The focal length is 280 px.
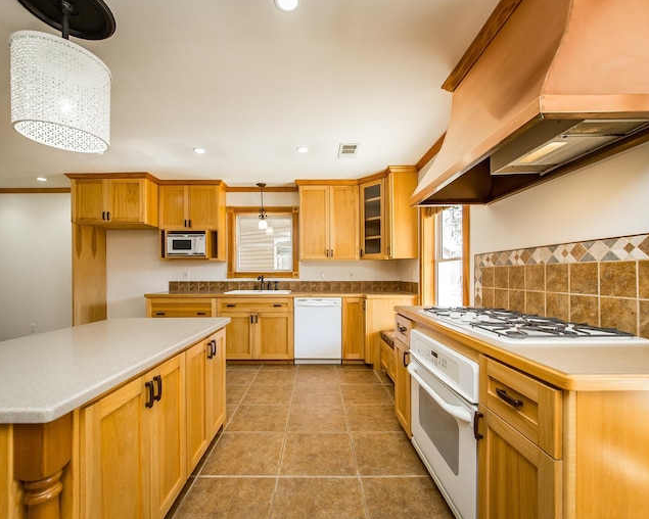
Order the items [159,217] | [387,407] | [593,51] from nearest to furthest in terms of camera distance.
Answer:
[593,51], [387,407], [159,217]

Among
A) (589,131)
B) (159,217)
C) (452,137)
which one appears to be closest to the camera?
(589,131)

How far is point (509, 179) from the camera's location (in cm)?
175

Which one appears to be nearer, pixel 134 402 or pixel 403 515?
pixel 134 402

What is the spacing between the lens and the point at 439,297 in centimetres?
311

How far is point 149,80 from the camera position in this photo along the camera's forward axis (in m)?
1.77

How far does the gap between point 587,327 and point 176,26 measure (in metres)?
2.31

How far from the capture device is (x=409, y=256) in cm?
339

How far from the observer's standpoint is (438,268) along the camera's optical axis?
316cm

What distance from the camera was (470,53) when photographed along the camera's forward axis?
4.91 ft

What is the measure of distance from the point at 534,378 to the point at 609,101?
31.6 inches

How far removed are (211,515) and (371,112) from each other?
8.76ft

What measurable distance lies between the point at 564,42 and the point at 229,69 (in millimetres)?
1595

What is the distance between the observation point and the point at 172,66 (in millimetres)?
1653

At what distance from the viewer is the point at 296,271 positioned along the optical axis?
4202mm

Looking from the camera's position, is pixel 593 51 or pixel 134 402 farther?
pixel 134 402

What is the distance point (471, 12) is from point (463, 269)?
165cm

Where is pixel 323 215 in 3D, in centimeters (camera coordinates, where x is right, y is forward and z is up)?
(-2, 384, 60)

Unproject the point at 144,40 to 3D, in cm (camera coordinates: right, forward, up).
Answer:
(-92, 146, 112)

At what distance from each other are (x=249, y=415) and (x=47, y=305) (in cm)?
410

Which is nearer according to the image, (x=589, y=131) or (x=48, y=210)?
(x=589, y=131)

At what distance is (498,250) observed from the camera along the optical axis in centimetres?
192

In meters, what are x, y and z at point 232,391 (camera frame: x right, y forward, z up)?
(-0.92, 2.83, -1.32)
